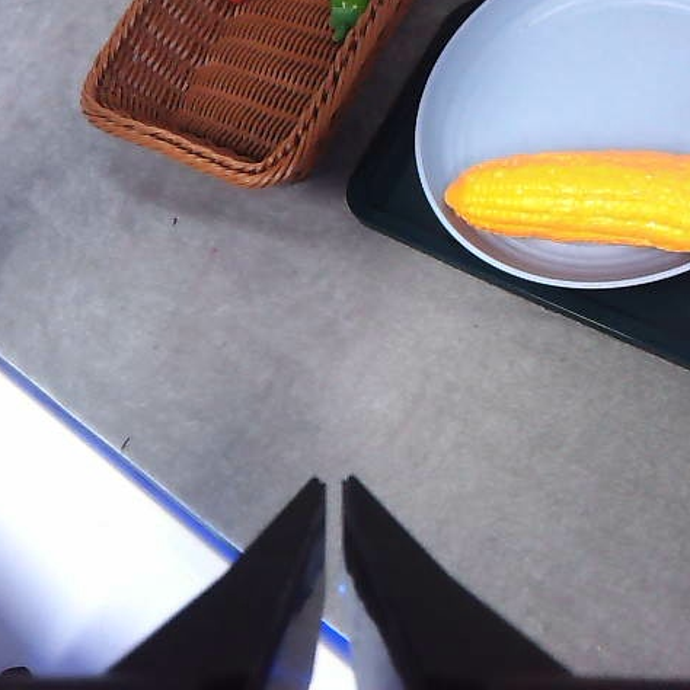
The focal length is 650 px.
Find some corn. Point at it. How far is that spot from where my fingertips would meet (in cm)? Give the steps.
Where the fingertips would meet: at (335, 496), depth ≈ 12.3 cm
Corn: at (636, 198), depth ≈ 29.8 cm
Ahead = object depth - fingertip depth = 29.8 - 12.3 = 17.5 cm
Right of the fingertips ≈ 13.8 cm
Down from the fingertips ≈ -9.3 cm
Total distance = sqrt(ahead^2 + right^2 + down^2) = sqrt(17.5^2 + 13.8^2 + (-9.3)^2) = 24.1 cm
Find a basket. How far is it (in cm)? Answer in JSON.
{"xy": [233, 89], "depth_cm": 47.2}
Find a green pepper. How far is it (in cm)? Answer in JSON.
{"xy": [342, 19], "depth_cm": 40.6}
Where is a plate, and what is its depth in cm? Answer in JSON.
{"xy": [549, 70], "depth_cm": 38.0}
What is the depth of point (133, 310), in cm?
46.0
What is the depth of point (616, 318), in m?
0.326
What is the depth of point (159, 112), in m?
0.485
